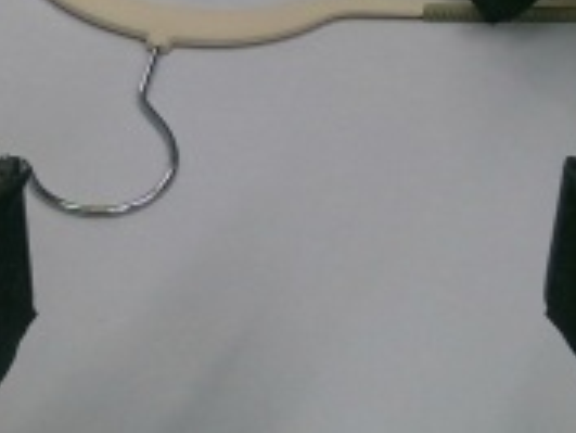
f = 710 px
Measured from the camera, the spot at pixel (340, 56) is 26cm away.
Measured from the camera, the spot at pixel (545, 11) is 30cm away.
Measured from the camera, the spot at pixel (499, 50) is 28cm away.
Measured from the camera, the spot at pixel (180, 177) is 22cm away.
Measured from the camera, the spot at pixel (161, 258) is 20cm away.
